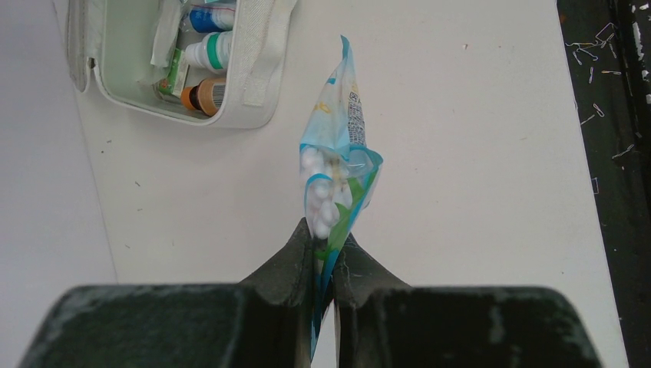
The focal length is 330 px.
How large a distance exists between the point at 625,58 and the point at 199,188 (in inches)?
18.57

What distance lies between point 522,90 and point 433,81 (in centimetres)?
7.4

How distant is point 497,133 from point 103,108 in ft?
1.963

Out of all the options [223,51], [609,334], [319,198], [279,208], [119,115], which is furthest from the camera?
[119,115]

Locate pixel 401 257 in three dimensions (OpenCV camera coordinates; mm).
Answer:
(76, 74, 342)

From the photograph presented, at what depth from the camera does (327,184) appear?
0.115 metres

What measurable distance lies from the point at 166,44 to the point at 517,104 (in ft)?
1.347

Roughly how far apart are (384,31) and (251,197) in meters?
0.248

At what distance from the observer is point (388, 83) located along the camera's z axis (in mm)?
327

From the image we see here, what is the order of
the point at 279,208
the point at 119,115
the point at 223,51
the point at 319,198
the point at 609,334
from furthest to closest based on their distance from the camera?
the point at 119,115 > the point at 279,208 > the point at 223,51 > the point at 609,334 > the point at 319,198

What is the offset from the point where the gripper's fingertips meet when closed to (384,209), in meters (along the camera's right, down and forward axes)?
(0.060, 0.007, 0.195)

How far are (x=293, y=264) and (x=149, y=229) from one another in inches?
20.74

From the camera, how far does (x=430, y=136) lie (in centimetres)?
31.5

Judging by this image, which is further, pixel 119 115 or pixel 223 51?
pixel 119 115

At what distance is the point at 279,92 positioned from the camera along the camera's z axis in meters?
0.387

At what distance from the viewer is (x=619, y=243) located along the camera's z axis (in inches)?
10.20

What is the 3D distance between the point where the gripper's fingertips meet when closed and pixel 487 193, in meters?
0.209

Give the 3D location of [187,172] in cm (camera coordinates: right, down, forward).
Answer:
(-20.3, -2.1, 47.6)

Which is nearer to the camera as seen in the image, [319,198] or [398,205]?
[319,198]

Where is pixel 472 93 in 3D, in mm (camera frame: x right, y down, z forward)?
(129, -83, 294)

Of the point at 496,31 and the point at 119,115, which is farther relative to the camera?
the point at 119,115

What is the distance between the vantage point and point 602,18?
0.249 meters

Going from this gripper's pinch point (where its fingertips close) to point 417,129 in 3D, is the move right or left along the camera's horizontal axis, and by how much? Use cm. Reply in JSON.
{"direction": "right", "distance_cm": 8.8}

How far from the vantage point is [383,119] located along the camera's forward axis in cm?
33.4

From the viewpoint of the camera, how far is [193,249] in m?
0.490

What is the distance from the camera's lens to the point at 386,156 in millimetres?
337

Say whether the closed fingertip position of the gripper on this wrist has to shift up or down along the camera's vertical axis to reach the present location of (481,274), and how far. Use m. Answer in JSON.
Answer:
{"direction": "down", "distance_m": 0.065}
